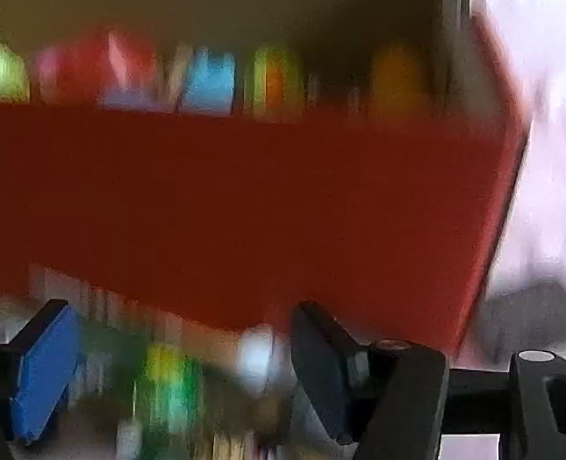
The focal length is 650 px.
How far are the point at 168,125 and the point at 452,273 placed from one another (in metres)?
0.117

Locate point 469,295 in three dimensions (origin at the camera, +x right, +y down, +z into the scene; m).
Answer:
(0.073, 0.026, 0.249)

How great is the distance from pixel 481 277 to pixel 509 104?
2.71 inches

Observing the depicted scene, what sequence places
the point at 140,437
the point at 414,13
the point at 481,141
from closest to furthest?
the point at 481,141, the point at 140,437, the point at 414,13

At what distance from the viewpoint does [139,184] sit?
231 mm

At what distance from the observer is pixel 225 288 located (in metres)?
0.260

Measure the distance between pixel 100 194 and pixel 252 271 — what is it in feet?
0.212

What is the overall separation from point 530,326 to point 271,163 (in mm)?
152

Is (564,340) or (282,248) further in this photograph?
(564,340)

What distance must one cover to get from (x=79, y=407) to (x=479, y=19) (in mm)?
237

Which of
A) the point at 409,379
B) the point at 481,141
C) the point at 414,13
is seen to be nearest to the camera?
the point at 409,379

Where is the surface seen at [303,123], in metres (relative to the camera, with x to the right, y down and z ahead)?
(0.007, -0.033, 0.206)

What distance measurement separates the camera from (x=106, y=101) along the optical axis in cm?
21.1

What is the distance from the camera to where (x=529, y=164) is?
14.88 inches

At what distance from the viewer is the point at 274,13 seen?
431 millimetres

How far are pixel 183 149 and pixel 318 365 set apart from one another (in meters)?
0.126

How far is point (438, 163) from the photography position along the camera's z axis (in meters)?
0.209

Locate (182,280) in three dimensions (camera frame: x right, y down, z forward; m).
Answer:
(-0.040, 0.020, 0.261)

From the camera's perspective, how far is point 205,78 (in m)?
0.439

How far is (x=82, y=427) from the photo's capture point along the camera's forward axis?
25.6cm

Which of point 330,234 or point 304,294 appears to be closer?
point 330,234

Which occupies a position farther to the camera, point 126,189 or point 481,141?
point 126,189

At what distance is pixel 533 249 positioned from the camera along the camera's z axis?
0.328m
